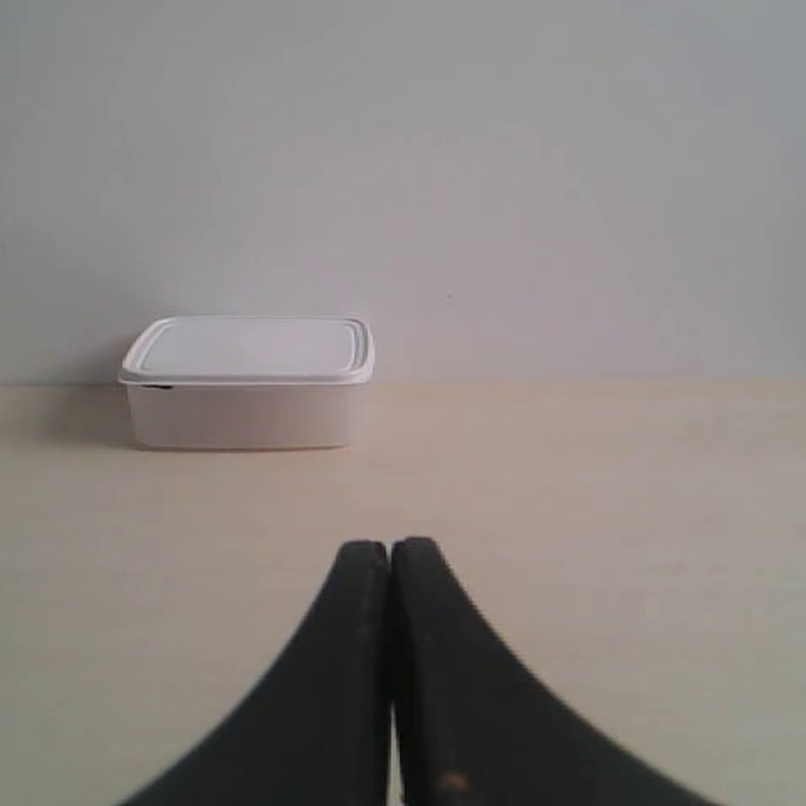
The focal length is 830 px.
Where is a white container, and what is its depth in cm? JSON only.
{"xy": [215, 382], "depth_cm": 59.2}
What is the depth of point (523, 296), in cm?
71.1
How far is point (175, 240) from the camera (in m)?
0.685
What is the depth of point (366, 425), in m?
0.661
